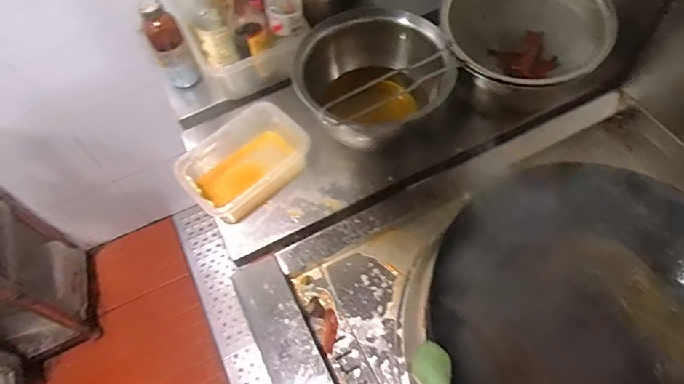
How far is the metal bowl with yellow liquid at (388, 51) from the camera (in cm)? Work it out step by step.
Edges: (310, 110), (438, 28)
Actual size ≈ 26.1 cm
Size in pixels = sqrt((438 - 310)^2 + (110 - 28)^2) = 152 px
Focal length ≈ 470 px
Depth = focal length * actual size / size in pixels = 470 * 26.1 / 152 = 80.7 cm
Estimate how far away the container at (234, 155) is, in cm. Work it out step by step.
Edges: (195, 201), (296, 122)
Actual size ≈ 22.1 cm
Size in pixels = sqrt((296 - 195)^2 + (201 - 122)^2) = 128 px
Depth = focal length * actual size / size in pixels = 470 * 22.1 / 128 = 81.1 cm
